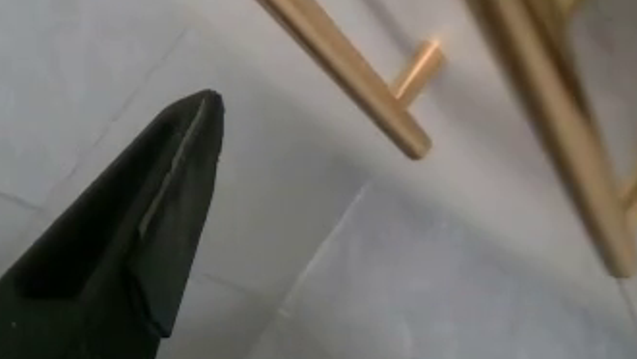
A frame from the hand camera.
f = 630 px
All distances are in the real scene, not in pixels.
How much distance lies between point column 412, row 276 and point column 14, row 110, point to point?
~19.6 inches
Which is nearer in depth, point column 356, row 305 or point column 14, row 110?
point column 14, row 110
Tell me the depth offset from point column 29, row 85 to point column 286, row 267.
~12.4 inches
Please report the distance between the lens and point column 282, row 143.
~31.3 inches
closer to camera: point column 12, row 180 or point column 412, row 276?
point column 12, row 180
need distance point column 12, row 180 to point column 286, row 267
~15.2 inches
